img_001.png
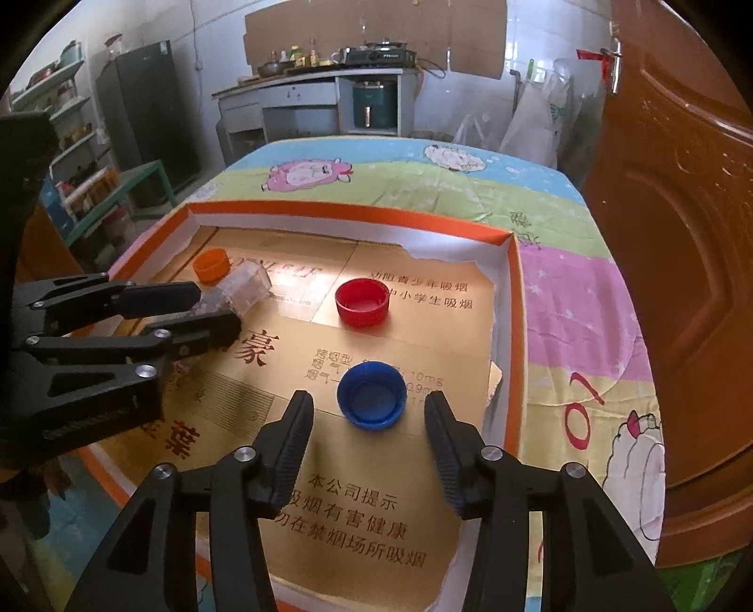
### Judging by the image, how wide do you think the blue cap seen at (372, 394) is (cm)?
roughly 3.1 centimetres

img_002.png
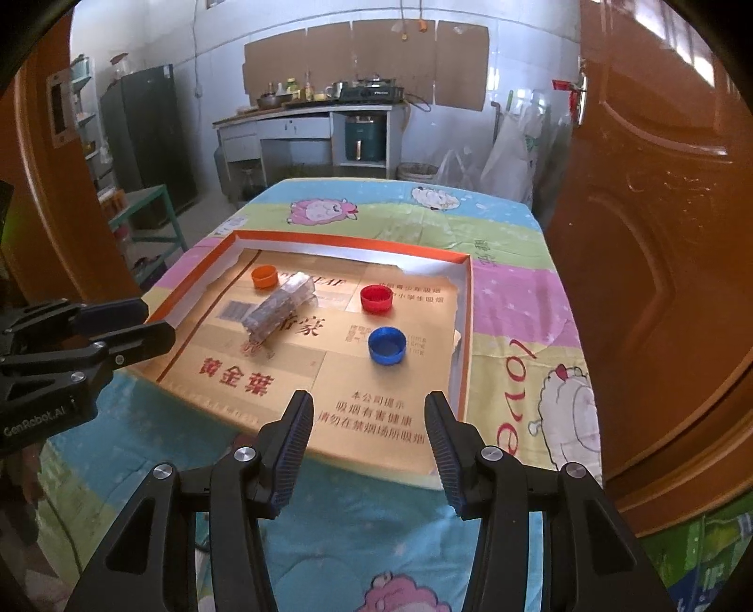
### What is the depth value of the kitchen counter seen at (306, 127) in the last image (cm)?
roughly 136.4 centimetres

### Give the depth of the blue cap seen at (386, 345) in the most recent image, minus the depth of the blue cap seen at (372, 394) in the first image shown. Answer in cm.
10.6 centimetres

